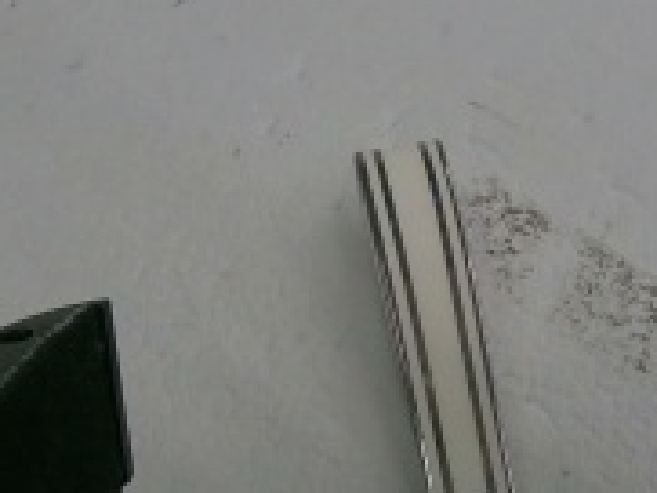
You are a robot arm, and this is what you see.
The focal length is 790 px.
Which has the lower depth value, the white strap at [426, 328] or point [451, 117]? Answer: The white strap at [426, 328] is the nearer one.
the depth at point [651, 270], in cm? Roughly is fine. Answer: That's 15 cm.
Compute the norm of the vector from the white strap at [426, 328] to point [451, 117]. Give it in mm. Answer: ~64 mm
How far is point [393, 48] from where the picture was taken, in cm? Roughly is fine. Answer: Close to 20 cm.
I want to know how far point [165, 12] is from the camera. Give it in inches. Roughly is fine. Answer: It's roughly 8 in from the lens.
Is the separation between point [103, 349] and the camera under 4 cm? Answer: No.
